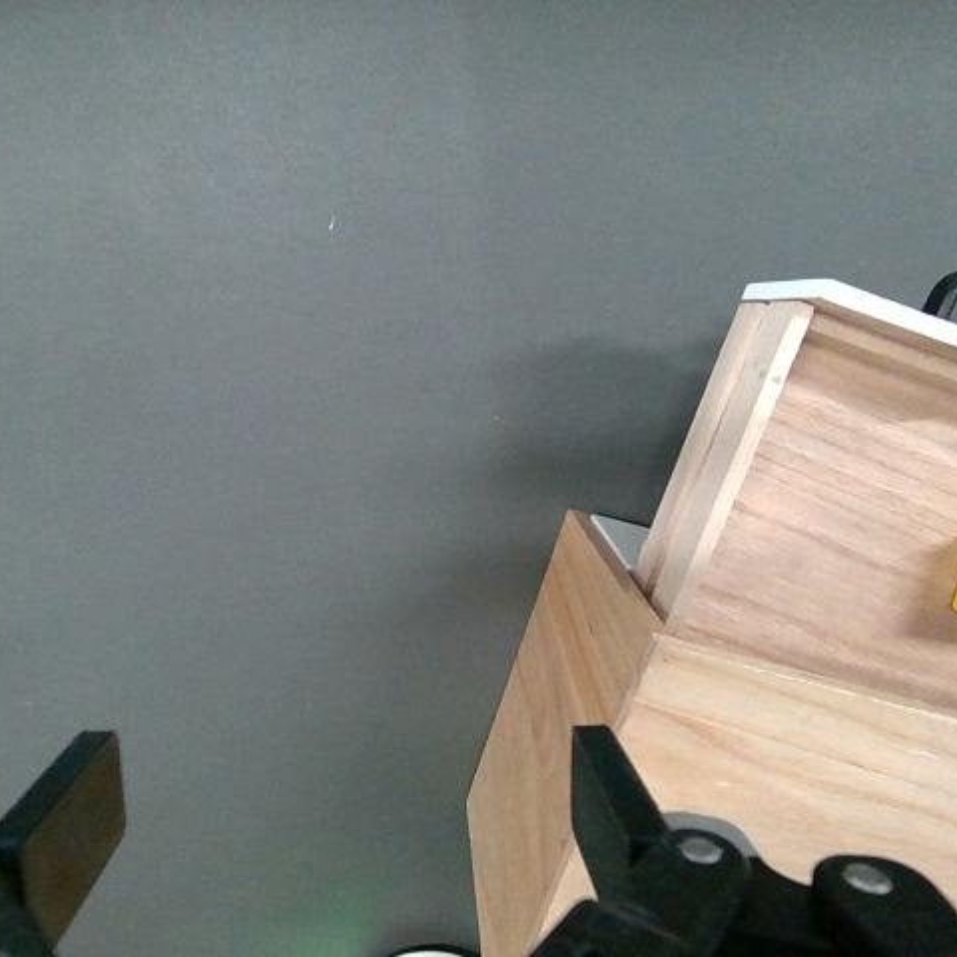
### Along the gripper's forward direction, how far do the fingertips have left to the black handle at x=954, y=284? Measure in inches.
8.7 in more.

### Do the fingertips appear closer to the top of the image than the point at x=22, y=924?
Yes.

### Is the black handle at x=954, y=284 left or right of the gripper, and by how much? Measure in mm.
Maybe 279 mm right.

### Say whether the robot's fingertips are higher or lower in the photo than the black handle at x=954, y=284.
The robot's fingertips are lower in the photo.

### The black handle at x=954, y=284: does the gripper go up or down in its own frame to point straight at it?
It's up in the gripper's frame.

